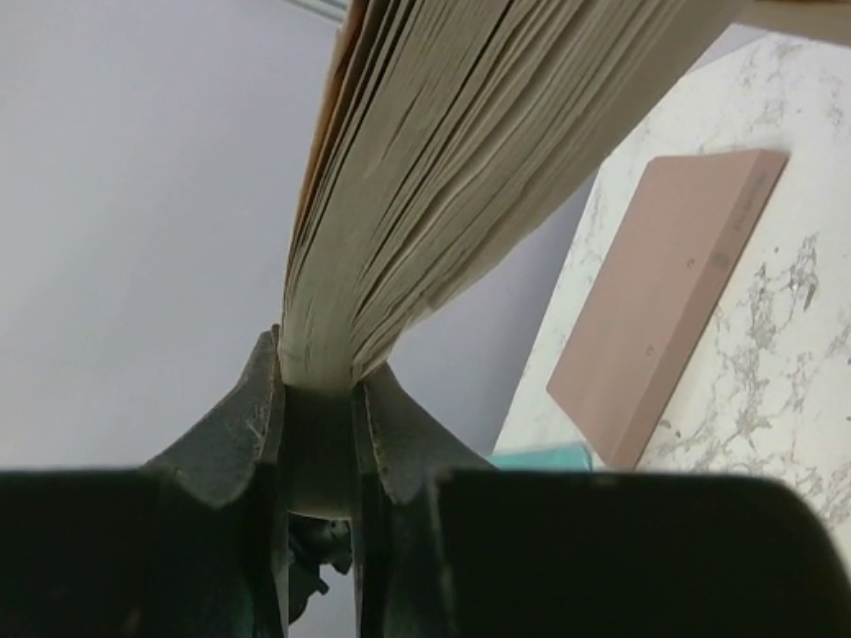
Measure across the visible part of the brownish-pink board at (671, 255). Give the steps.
Actual size: about 30.5 cm
Edge pixels: (583, 435), (721, 155)
Apparent size = sqrt((721 - 583)^2 + (435 - 155)^2) = 312 px
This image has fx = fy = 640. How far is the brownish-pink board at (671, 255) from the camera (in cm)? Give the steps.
Distance from the camera = focal length * actual size / apparent size = 640 * 30.5 / 312 = 62.6 cm
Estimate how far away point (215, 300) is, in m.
0.934
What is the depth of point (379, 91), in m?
0.080
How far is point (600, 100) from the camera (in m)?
0.078
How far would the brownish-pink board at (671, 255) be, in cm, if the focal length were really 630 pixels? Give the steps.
Distance from the camera = focal length * actual size / apparent size = 630 * 30.5 / 312 = 61.6 cm
